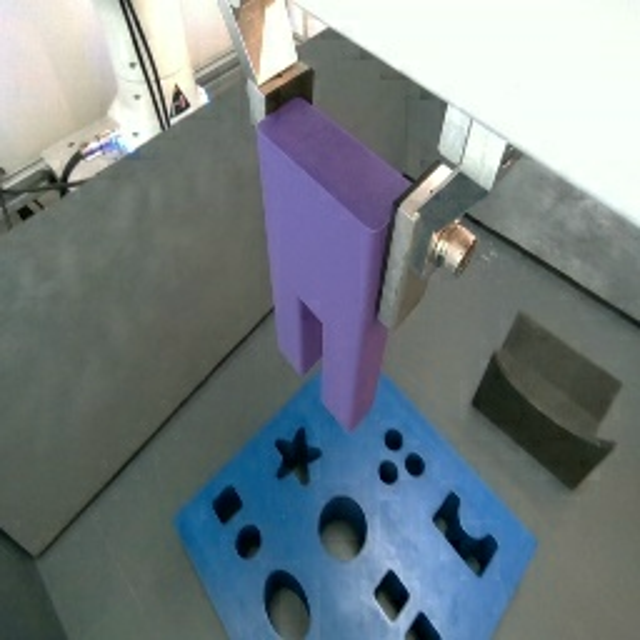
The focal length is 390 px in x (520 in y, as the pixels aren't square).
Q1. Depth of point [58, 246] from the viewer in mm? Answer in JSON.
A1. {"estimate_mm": 386}

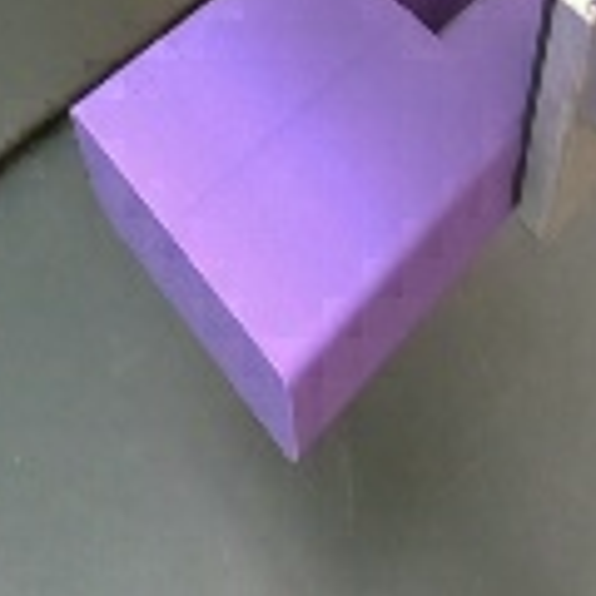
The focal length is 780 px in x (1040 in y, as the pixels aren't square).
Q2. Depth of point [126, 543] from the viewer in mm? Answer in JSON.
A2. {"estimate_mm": 207}

